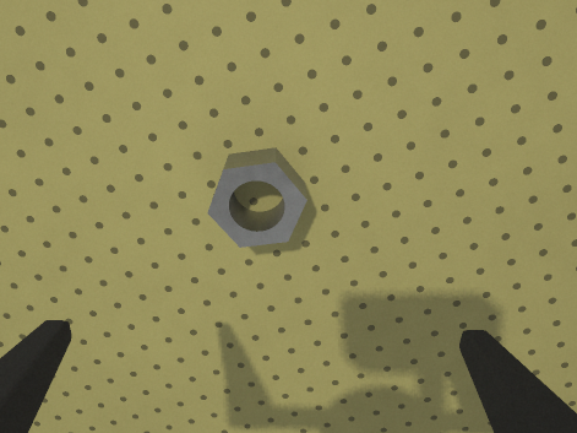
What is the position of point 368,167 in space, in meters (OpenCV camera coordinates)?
(0.037, -0.023, 0.215)

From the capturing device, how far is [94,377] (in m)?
0.272

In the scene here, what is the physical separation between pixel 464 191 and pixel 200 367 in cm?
17.4

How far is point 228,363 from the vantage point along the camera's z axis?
10.53 inches

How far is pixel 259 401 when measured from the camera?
281mm

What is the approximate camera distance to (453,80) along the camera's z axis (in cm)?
19.7

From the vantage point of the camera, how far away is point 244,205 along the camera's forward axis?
8.77 inches

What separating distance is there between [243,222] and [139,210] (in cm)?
5.5

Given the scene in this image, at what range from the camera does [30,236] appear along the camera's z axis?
229mm

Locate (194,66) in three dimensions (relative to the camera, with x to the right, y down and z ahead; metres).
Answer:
(-0.041, -0.065, 0.193)

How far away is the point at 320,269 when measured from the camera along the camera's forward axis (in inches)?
9.43

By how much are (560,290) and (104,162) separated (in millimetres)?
238

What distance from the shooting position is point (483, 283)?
244 millimetres
